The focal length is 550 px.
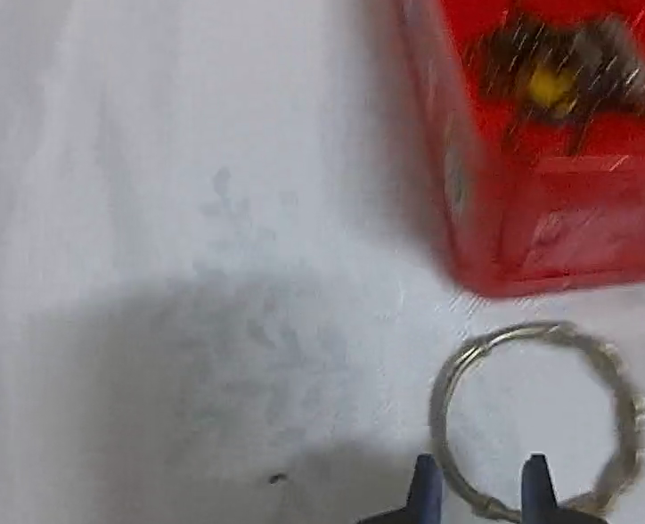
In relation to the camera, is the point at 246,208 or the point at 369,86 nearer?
the point at 246,208

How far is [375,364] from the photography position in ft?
0.554

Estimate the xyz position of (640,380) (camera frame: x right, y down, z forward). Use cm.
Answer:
(10.1, 3.7, 15.1)

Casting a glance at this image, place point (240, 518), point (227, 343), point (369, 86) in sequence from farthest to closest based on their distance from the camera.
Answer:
1. point (369, 86)
2. point (227, 343)
3. point (240, 518)

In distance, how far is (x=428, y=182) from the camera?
203 millimetres

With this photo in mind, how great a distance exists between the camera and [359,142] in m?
0.217

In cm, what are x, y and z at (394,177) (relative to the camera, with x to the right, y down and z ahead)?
(2.6, -3.2, 20.6)

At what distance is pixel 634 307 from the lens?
165 millimetres

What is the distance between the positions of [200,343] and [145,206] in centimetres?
6.9

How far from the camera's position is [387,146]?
0.702 feet

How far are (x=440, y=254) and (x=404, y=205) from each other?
0.024 m

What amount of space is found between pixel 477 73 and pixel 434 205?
3.05 inches

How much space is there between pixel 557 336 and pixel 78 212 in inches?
7.84

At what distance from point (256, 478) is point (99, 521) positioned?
59 millimetres

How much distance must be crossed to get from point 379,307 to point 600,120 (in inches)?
5.08

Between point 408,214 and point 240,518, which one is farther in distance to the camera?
point 408,214

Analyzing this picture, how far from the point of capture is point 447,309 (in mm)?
175

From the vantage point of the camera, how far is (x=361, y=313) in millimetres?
179

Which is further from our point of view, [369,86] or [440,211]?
[369,86]

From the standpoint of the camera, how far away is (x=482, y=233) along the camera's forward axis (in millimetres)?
148

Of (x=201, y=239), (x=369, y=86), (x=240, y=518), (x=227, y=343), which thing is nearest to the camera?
(x=240, y=518)

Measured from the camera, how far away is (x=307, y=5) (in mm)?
276

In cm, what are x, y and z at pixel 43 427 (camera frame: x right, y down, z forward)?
(-10.7, 5.4, 17.8)
